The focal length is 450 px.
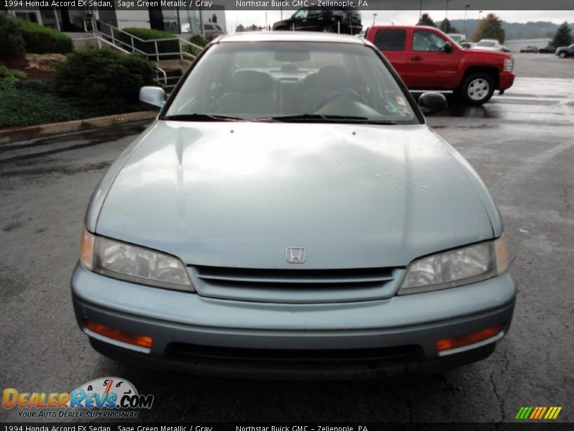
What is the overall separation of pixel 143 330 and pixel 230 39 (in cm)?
249

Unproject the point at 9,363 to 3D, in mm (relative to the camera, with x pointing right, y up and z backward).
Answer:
(-1318, -700, -2138)

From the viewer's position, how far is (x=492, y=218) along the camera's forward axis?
177 cm

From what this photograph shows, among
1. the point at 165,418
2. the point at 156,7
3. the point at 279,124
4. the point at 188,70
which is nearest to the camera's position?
the point at 165,418

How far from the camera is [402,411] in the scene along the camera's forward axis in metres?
1.86

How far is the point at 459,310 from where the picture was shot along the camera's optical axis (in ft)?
5.11

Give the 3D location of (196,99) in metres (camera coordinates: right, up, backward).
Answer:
(-0.59, 0.75, -2.92)

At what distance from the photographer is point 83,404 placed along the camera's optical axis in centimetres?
192

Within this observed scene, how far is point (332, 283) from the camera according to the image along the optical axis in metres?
1.56

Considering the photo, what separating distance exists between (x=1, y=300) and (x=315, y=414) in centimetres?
201

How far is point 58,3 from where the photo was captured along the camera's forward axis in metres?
17.5

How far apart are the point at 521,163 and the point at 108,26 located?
18256mm

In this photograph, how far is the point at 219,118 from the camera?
2690mm

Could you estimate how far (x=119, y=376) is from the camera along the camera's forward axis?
80.0 inches

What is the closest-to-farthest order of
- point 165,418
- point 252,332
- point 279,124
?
1. point 252,332
2. point 165,418
3. point 279,124

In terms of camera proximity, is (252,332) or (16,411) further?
(16,411)

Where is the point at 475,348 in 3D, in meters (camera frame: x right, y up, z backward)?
(0.68, -0.48, -1.64)

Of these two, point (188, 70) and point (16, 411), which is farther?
point (188, 70)

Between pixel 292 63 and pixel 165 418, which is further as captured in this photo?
pixel 292 63

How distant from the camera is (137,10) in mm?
20863

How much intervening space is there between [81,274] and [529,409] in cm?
190

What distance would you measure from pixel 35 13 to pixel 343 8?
46.2 feet

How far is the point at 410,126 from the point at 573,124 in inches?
291
